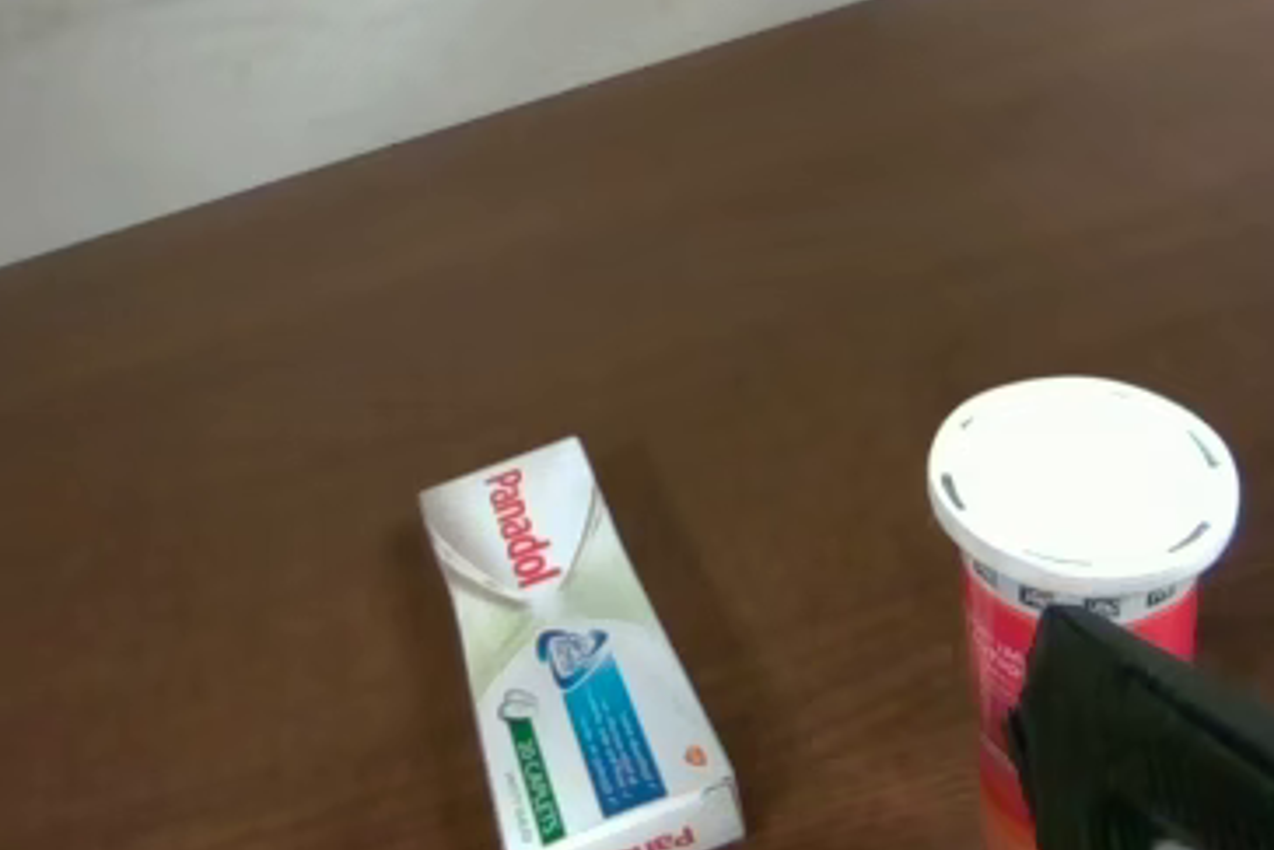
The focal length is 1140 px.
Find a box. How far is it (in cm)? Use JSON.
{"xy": [603, 757], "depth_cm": 24.7}
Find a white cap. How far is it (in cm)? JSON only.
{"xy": [1079, 466], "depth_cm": 14.3}
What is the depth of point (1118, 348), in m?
0.345
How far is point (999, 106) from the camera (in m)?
0.482
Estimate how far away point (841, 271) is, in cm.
41.8
